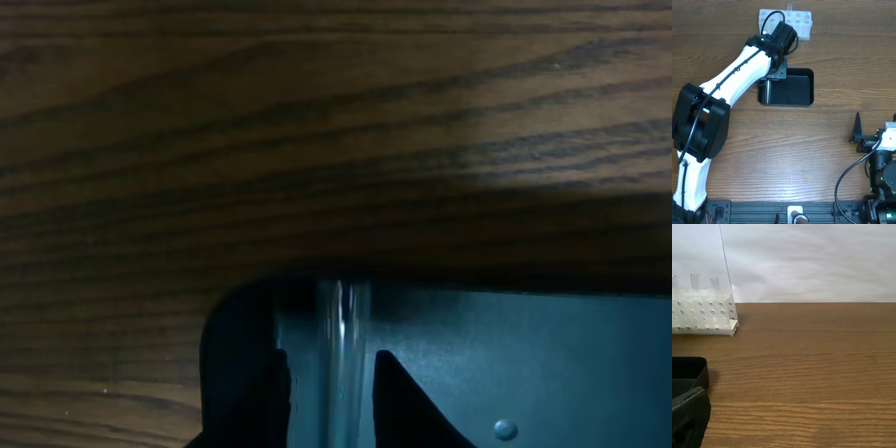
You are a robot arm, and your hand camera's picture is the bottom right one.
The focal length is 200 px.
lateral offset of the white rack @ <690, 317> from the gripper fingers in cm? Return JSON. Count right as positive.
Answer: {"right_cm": -28.5}
